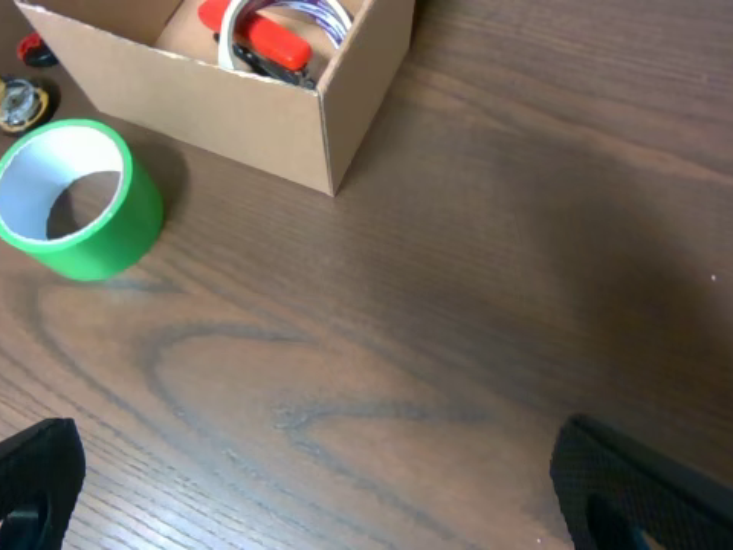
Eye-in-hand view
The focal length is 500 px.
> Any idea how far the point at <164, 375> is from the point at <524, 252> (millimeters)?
227
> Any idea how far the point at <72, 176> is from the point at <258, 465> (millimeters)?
230
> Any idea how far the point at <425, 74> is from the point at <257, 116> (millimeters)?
148
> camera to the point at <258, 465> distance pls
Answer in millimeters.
265
